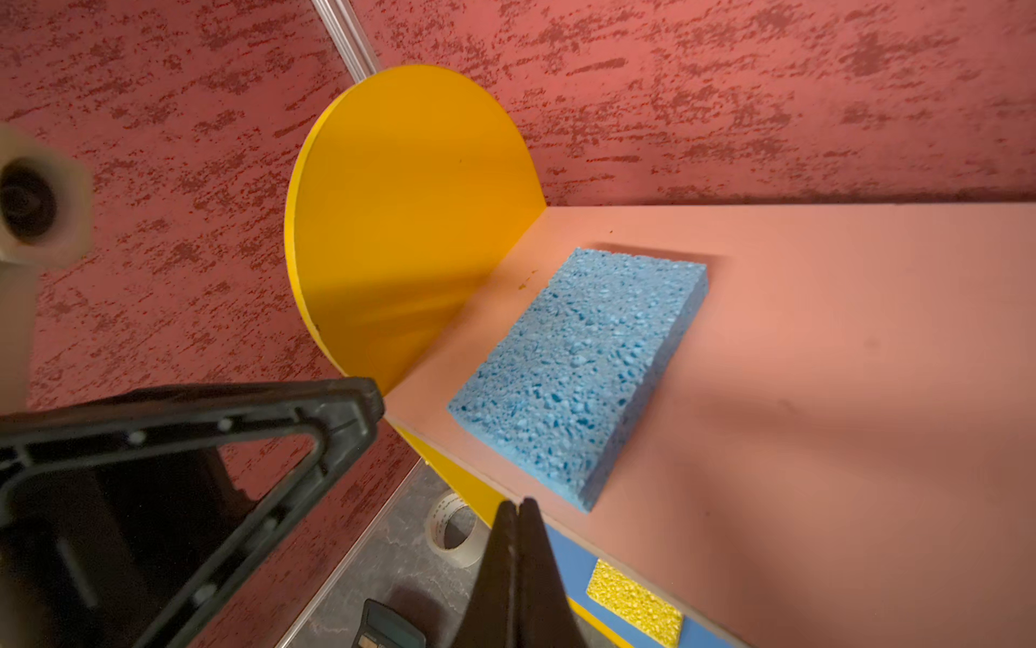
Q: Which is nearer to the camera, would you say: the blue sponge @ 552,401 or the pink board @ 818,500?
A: the pink board
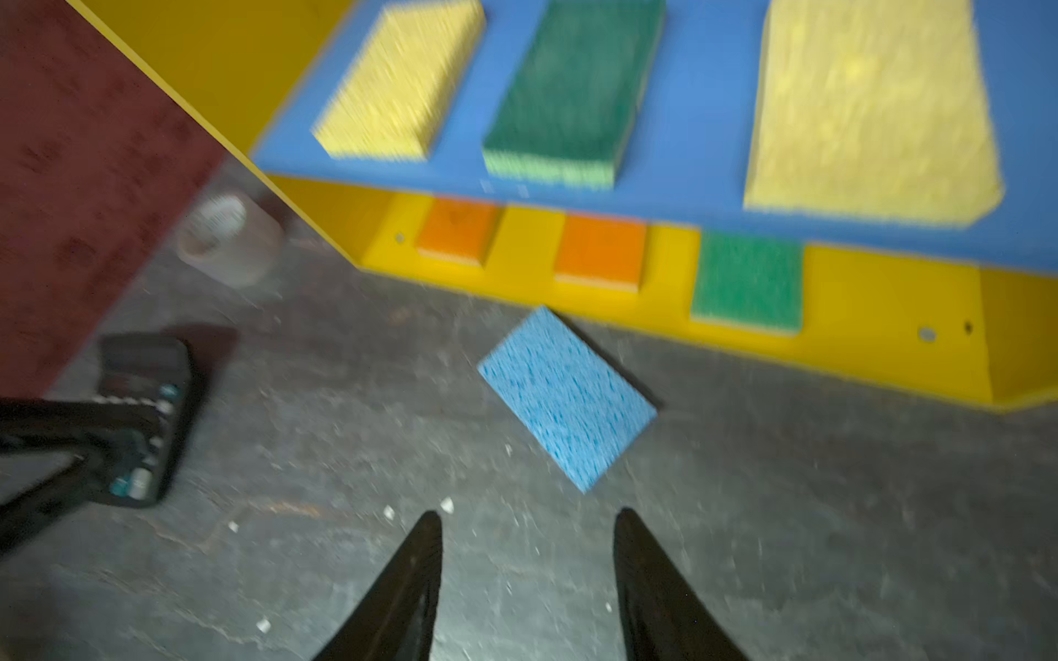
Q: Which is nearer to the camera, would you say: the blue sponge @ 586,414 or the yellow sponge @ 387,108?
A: the yellow sponge
